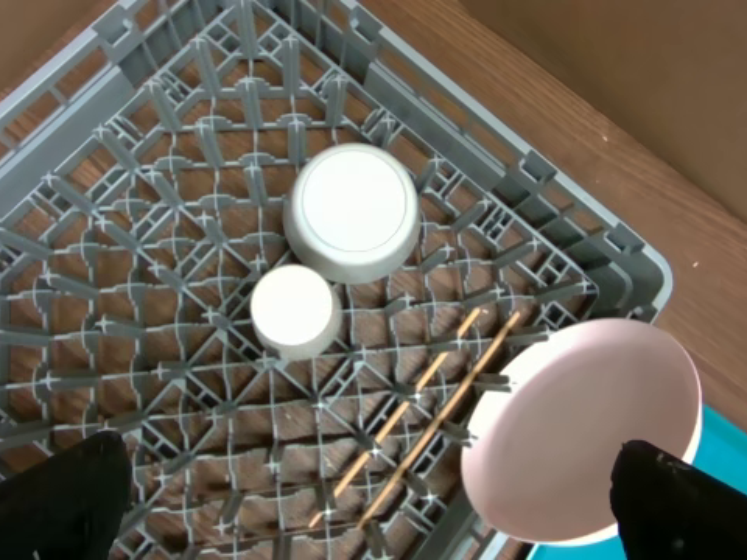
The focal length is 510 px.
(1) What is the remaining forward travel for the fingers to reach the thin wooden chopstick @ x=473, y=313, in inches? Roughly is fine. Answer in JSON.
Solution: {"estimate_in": 13}
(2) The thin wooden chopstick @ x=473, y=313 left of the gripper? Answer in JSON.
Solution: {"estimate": false}
